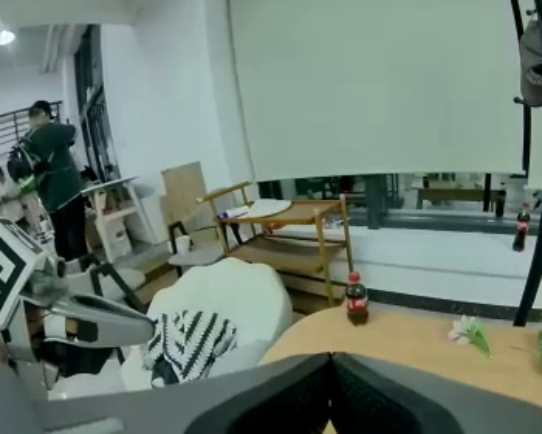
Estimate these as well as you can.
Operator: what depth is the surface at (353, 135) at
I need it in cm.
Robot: 121.1 cm
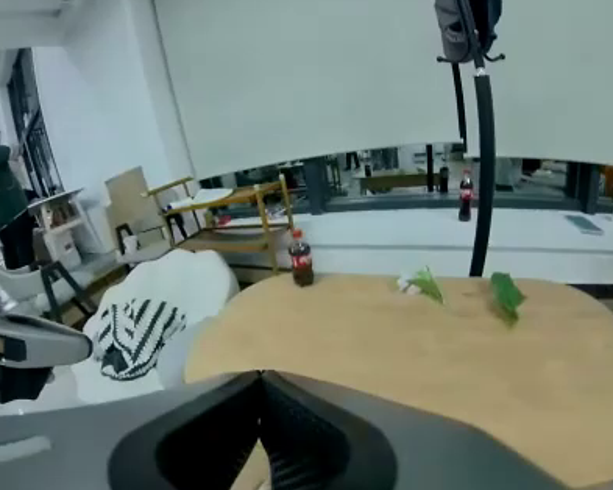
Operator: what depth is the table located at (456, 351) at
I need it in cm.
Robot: 38.1 cm
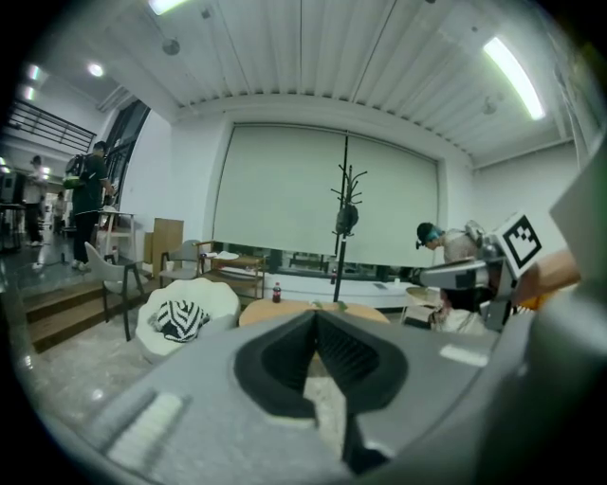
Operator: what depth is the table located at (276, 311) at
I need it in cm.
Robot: 89.4 cm
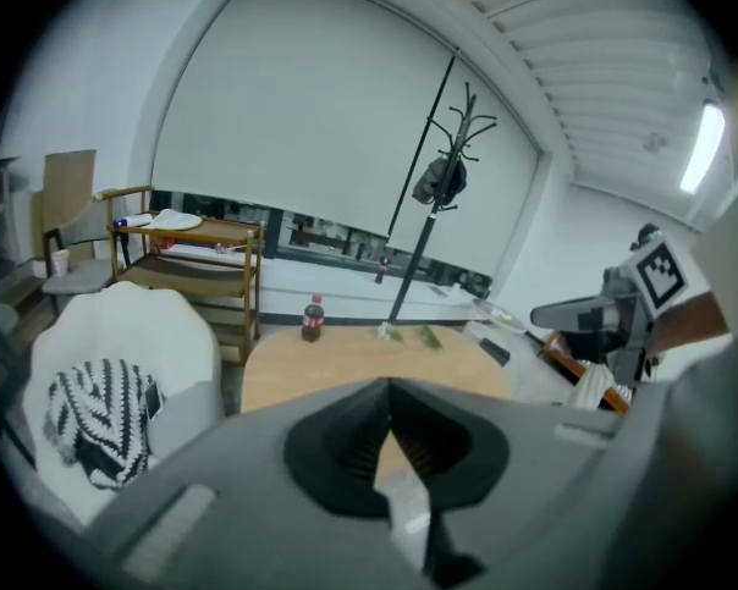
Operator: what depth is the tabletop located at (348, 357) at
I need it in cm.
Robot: 56.6 cm
